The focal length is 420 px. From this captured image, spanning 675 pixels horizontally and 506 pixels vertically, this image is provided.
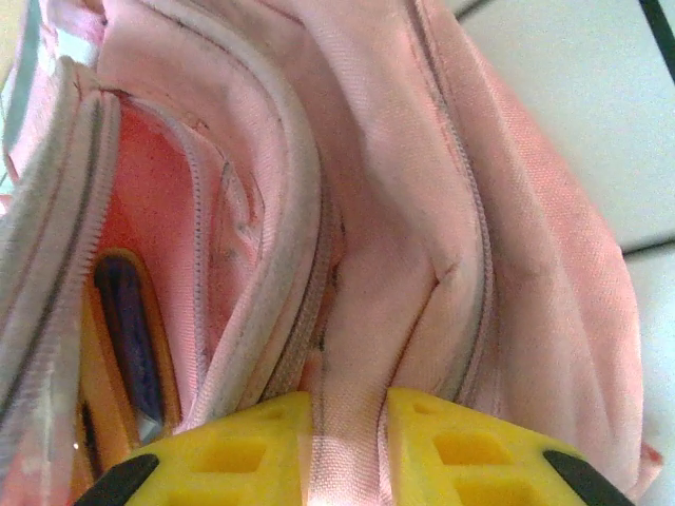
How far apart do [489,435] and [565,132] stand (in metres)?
0.107

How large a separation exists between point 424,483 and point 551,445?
2.3 cm

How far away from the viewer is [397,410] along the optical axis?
0.078 metres

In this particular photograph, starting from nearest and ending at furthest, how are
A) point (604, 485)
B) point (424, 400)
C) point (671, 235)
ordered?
point (604, 485) → point (424, 400) → point (671, 235)

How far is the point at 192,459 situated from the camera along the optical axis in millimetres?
64

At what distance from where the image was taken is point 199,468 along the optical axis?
63 mm

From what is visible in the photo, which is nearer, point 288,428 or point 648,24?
point 288,428

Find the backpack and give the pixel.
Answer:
(400, 212)

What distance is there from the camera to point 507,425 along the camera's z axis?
0.071m

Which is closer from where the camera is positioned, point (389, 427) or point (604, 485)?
point (604, 485)

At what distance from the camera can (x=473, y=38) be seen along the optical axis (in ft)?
0.492

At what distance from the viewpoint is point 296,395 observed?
0.085m

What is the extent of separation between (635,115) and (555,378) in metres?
0.082

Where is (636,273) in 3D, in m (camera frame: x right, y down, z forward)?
(0.090, 0.005, 0.123)

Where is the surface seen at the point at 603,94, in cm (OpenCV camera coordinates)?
(8.2, -5.0, 12.6)

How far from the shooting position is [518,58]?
141 mm

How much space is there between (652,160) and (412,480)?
117mm

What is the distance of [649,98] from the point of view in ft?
0.393
